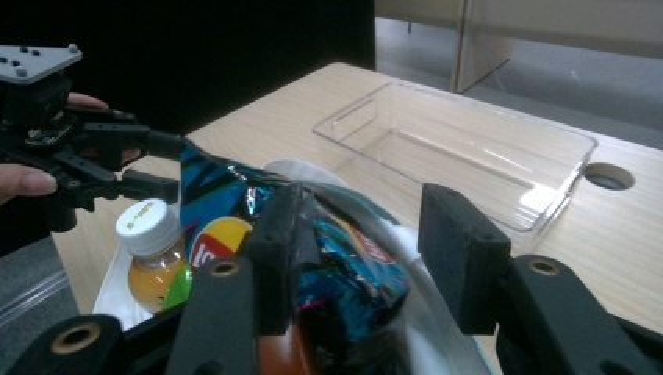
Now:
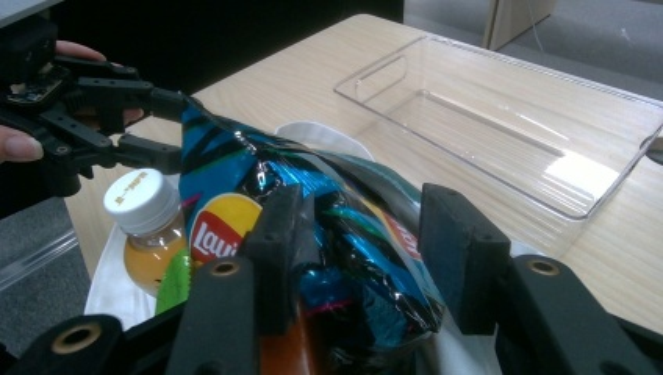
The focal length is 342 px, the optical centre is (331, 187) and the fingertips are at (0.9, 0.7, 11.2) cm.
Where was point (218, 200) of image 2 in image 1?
[214, 224]
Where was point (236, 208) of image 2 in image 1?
[230, 229]
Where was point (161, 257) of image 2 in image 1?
[163, 278]
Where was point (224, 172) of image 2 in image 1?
[219, 200]
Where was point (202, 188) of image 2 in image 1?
[200, 214]
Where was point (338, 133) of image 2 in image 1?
[318, 169]
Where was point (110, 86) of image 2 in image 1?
[112, 130]
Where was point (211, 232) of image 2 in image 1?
[209, 251]
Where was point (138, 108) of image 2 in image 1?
[135, 149]
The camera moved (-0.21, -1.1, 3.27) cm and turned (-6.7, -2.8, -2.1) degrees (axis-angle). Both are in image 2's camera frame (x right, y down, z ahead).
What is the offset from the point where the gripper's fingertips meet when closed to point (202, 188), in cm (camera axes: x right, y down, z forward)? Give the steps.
Same point in image 1: (200, 214)
Lens distortion: small
With the camera's turn undone = (200, 214) rotated by (6.7, 2.8, 2.1) degrees = (219, 169)
Disparity in y = 169 - 188 = -19 px
Pixels from centre = 169 - 187 = -18 px
Depth = (focal length · move down - pixels from centre · move ahead) / disparity = (342 · (-1.1) - (-18) · 3.27) / (-19) = (-376.2 - (-58.86)) / (-19) = -317.34 / (-19) = 16.7 cm
Right of the camera = (x - centre x) · depth / focal length = (202 - 331) · 16.7 / 342 = -6.3 cm
Down from the camera = (y - centre y) · depth / focal length = (188 - 187) · 16.7 / 342 = 0.0 cm
Offset = (right, down, depth) - fingertips = (-6.3, 0.0, 16.7) - (0.9, 0.7, 11.2) = (-7.2, -0.7, 5.5) cm
Would closing now pinch that exact spot? no
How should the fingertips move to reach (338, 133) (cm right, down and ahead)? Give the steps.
Same point in image 1: (318, 169)
Lens distortion: small
With the camera's turn undone = (318, 169) rotated by (6.7, 2.8, 2.1) degrees = (336, 128)
Disparity in y = 128 - 133 = -5 px, too small to triangulate
Estimated depth ≈ 34.3 cm
Right of the camera = (x - centre x) · depth / focal length = (338 - 331) · 34.3 / 342 = 0.7 cm
Down from the camera = (y - centre y) · depth / focal length = (133 - 187) · 34.3 / 342 = -5.4 cm
Offset = (right, down, depth) - fingertips = (0.7, -5.4, 34.3) - (0.9, 0.7, 11.2) = (-0.2, -6.1, 23.1) cm
Would closing now pinch that exact spot? no
